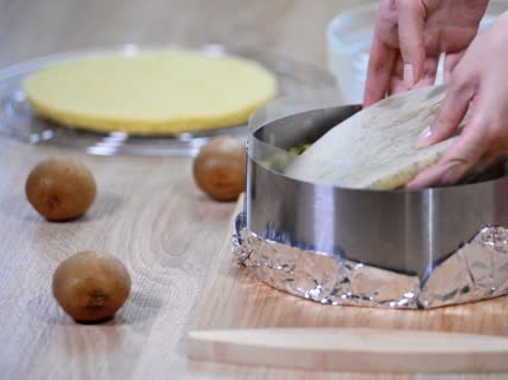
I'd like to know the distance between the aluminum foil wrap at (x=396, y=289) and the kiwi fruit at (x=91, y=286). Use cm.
19.5cm
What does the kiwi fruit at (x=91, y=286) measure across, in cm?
4.9cm
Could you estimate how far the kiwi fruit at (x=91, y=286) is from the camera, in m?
0.990m
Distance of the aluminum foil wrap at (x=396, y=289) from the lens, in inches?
38.8in
